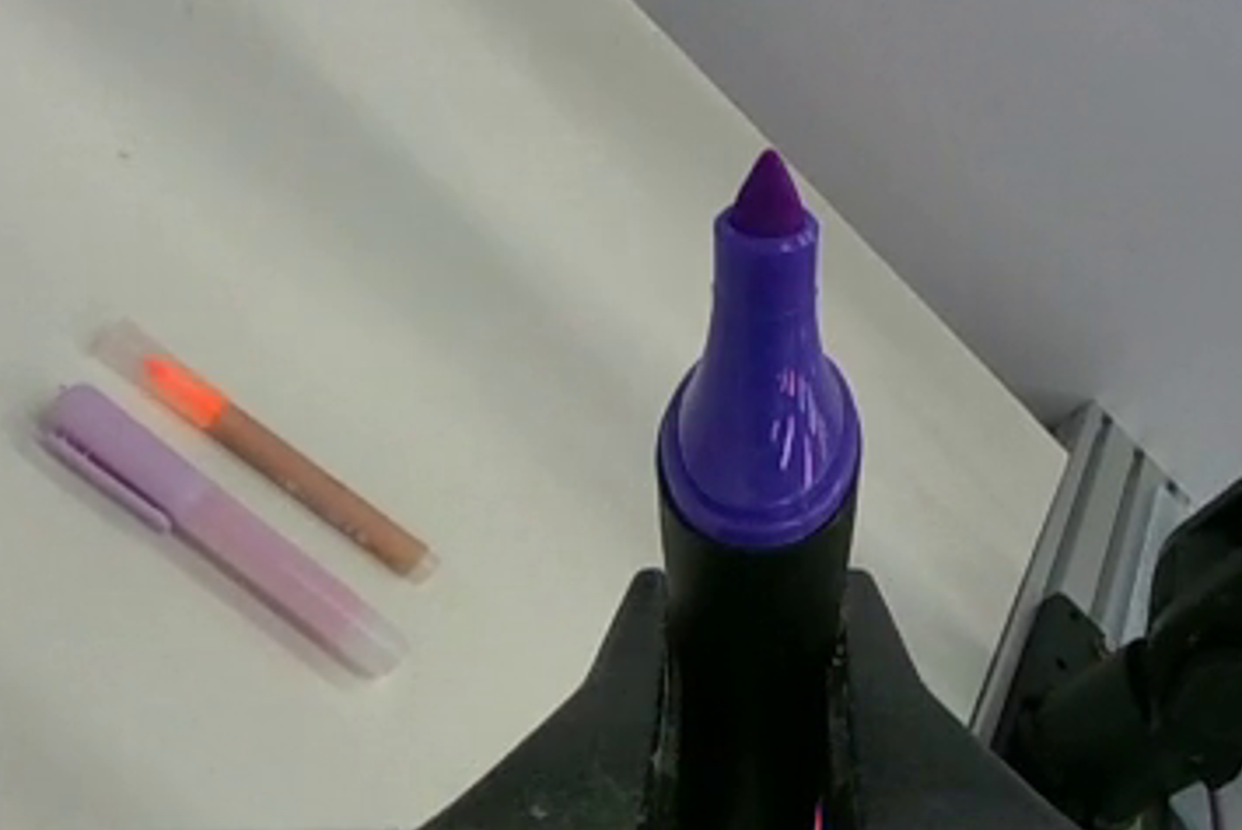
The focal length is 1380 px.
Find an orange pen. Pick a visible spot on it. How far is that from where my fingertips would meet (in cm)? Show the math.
Where the fingertips would meet: pixel (756, 601), depth ≈ 14.9 cm
Orange pen: pixel (117, 344), depth ≈ 41.1 cm
Ahead = object depth - fingertip depth = 41.1 - 14.9 = 26.2 cm
Right of the fingertips ≈ -19.5 cm
Down from the fingertips ≈ -4.4 cm
Distance = √(ahead² + right² + down²) = √(26.2² + (-19.5)² + (-4.4)²) = 33.0 cm
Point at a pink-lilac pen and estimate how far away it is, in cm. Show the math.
Position in the image: (96, 439)
Edge pixels: (54, 406), (387, 667)
Size in pixels = √((387 - 54)² + (667 - 406)²) = 423 px
Real size ≈ 11.6 cm
Depth = focal length × real size / size in pixels = 1380 × 11.6 / 423 = 37.8 cm
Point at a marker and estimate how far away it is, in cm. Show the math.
Position in the image: (764, 425)
Edge pixels: (669, 586), (841, 586)
Size in pixels = 841 - 669 = 172 px
Real size ≈ 1.4 cm
Depth = focal length × real size / size in pixels = 1380 × 1.4 / 172 = 11.2 cm
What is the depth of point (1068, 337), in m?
0.831
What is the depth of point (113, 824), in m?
0.332
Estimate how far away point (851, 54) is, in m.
0.797
